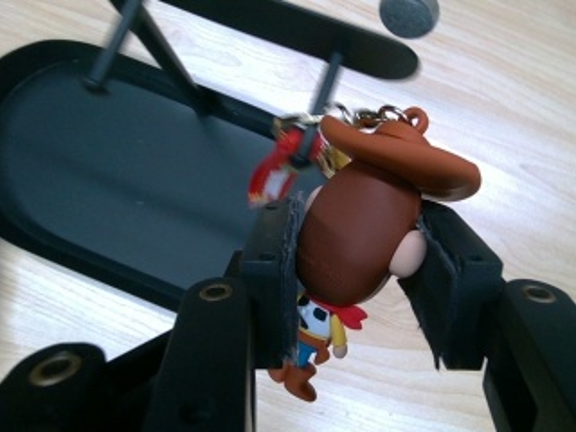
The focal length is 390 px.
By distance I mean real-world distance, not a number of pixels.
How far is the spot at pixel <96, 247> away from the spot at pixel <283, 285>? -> 275 millimeters
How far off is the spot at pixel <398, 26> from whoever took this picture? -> 314 millimeters
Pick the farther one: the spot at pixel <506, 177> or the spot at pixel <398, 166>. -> The spot at pixel <506, 177>
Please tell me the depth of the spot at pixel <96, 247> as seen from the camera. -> 311 millimeters
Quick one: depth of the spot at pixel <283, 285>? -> 77 millimeters
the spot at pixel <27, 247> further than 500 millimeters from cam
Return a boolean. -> False
